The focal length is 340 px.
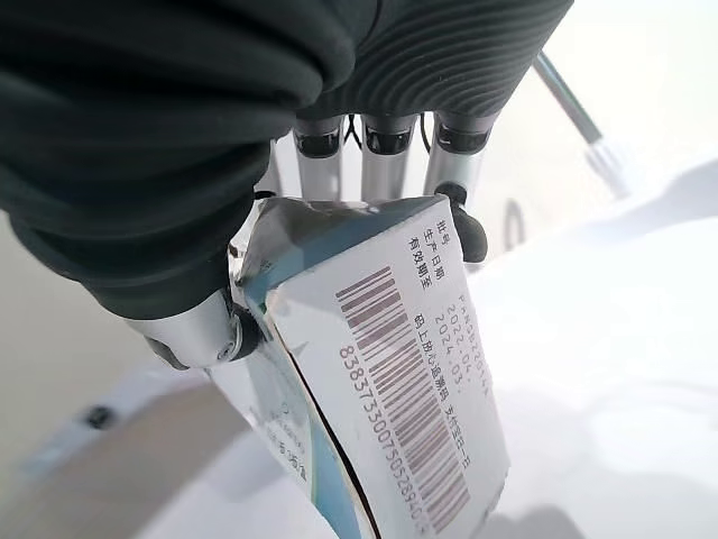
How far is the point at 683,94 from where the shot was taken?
499mm

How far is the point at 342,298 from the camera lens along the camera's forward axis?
6.6cm

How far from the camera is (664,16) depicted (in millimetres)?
489

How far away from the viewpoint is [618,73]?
52.0 centimetres

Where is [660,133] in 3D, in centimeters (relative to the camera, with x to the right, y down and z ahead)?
(46.1, -20.8, 51.8)

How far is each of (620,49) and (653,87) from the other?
0.240ft

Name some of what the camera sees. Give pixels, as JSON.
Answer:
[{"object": "medicine box", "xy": [383, 372]}]

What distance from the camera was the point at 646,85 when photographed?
1.679 feet

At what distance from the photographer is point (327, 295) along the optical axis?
2.52 inches

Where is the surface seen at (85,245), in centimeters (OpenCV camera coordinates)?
(-3.7, -0.4, 4.8)

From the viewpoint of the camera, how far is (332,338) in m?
0.065

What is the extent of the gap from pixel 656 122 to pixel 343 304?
682mm

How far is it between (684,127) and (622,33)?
0.167m

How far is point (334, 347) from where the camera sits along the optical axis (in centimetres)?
6.6
